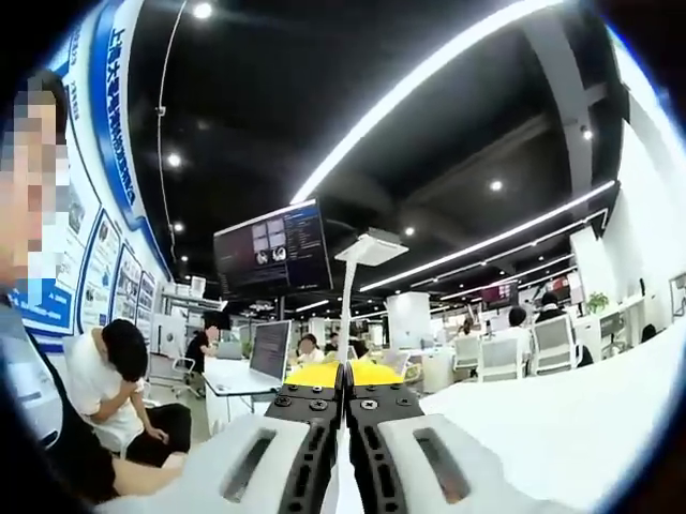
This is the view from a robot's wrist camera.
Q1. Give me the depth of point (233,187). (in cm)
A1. It's roughly 273.7 cm from the lens.

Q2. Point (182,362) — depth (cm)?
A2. Approximately 261.2 cm.

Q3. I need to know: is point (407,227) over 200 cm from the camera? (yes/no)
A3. yes

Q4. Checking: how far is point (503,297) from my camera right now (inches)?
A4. Close to 99.0 in.

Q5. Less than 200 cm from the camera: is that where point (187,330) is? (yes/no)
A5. no

